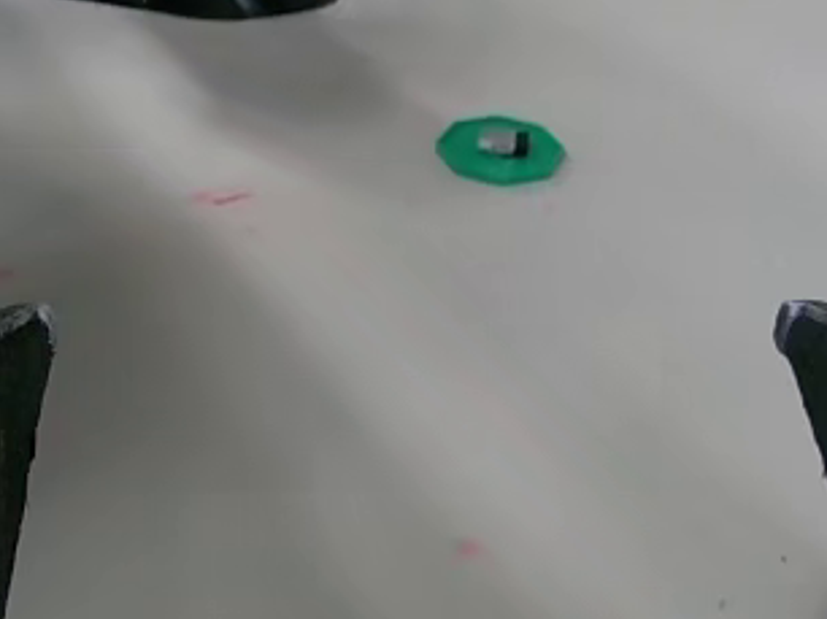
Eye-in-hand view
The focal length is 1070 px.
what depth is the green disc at About 38.4 cm from the camera.
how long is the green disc Best guess, 4.7 cm.
